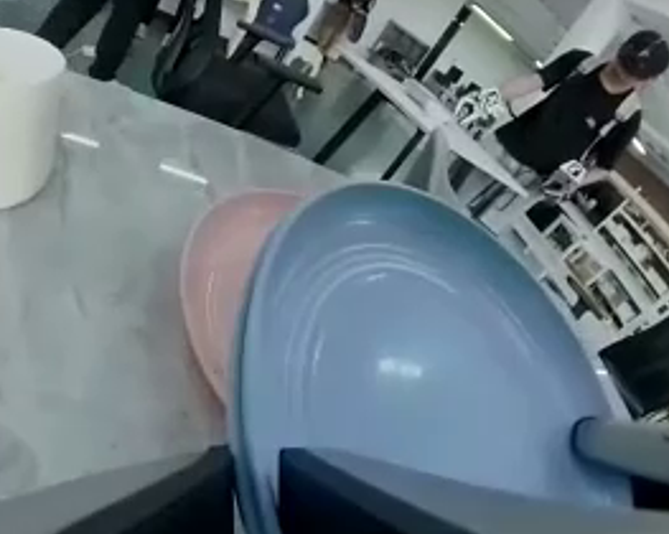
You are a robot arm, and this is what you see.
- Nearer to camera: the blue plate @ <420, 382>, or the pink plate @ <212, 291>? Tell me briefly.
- The blue plate, I think.
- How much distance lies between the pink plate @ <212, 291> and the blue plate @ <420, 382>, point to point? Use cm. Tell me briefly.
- It comes to 13.9 centimetres.
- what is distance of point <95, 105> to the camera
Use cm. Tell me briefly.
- It's roughly 30.8 centimetres from the lens.
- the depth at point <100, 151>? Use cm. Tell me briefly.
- Roughly 27.2 centimetres from the viewpoint.
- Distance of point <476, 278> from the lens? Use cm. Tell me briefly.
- About 20.8 centimetres from the camera.
